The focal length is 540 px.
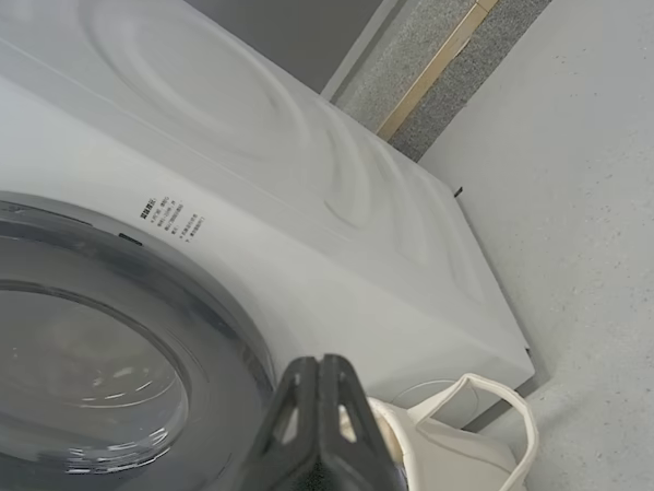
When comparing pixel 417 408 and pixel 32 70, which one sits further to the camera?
pixel 417 408

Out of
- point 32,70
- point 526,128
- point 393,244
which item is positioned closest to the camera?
point 32,70

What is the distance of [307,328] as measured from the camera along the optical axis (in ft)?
1.767

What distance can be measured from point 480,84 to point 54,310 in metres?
0.882

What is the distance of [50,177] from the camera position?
0.426 m

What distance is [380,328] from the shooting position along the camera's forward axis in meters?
0.547

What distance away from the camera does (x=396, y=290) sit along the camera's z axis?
52.7 cm

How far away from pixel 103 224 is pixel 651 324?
54.4 centimetres

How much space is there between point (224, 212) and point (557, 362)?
0.430 metres

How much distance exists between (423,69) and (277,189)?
0.648 m

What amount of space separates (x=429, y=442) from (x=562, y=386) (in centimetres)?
21.8

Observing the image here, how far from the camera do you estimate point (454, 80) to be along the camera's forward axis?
106.8 centimetres

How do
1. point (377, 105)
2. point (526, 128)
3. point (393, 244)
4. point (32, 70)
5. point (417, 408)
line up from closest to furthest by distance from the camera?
point (32, 70), point (417, 408), point (393, 244), point (526, 128), point (377, 105)

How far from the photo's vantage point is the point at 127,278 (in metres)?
0.439

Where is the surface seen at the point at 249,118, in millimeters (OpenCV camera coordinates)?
(-86, -138, 600)

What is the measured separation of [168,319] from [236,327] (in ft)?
0.202

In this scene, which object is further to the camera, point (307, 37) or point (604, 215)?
point (307, 37)

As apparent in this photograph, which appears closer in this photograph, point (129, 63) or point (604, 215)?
point (129, 63)

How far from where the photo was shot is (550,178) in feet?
2.617

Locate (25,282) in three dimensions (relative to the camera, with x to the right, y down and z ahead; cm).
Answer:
(-26.4, 3.2, 46.1)

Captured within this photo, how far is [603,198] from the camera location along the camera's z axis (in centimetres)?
70.0

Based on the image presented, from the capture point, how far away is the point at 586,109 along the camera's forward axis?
805 mm

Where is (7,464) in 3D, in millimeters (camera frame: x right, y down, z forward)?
(-397, 269, 631)
